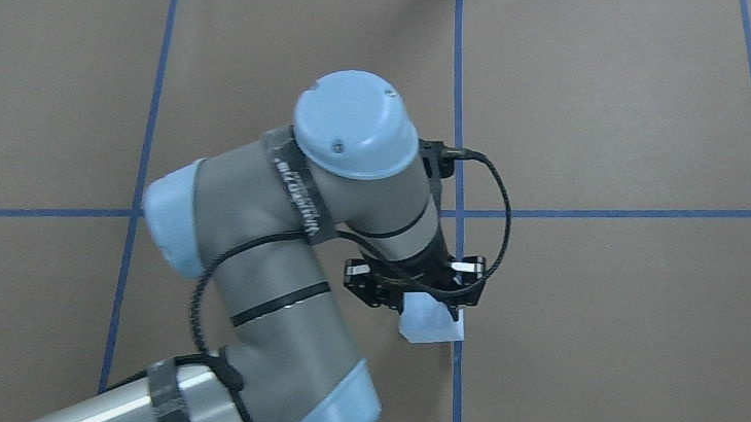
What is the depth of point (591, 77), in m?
0.976
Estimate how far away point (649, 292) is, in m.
0.863
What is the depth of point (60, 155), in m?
0.927
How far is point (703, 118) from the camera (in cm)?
95.3
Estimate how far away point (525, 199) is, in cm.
90.8
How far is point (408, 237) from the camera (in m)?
0.577
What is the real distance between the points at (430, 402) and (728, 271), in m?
0.396
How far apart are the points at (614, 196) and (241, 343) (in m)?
0.549
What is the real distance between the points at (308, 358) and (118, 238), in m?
0.520
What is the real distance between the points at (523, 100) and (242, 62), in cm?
38.5
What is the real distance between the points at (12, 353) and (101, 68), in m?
0.403
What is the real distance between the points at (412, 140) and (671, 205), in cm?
49.3
